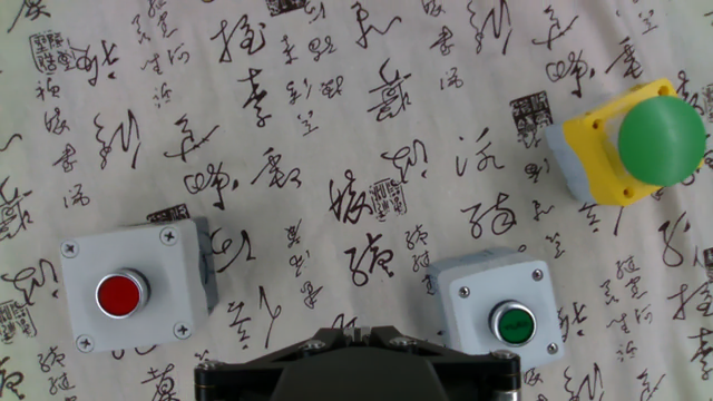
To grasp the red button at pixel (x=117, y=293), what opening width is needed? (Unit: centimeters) around 2.5 cm
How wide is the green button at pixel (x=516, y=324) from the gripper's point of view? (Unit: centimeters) around 2.4 cm
